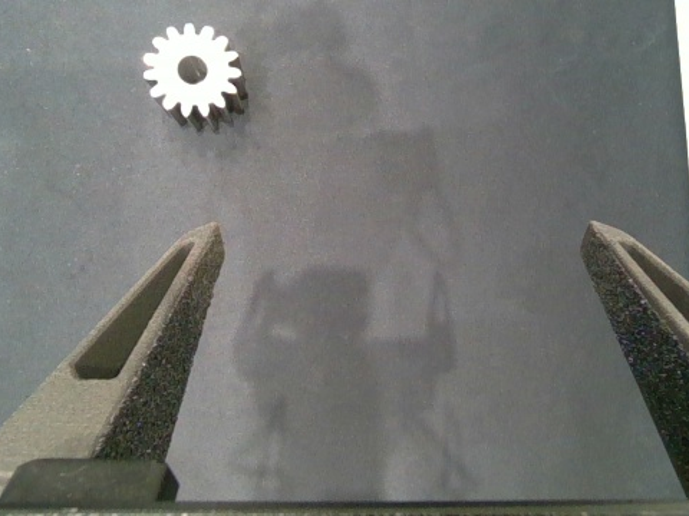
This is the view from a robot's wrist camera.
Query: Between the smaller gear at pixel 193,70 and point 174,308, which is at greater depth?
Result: The smaller gear at pixel 193,70.
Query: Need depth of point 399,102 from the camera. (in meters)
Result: About 0.289 meters.
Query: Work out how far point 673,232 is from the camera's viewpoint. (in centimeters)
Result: About 30.1 centimeters.
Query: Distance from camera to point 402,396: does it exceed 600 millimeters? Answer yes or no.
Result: No.
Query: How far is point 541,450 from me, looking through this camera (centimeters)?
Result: About 28.9 centimeters.
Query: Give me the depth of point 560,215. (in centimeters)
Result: About 29.6 centimeters.
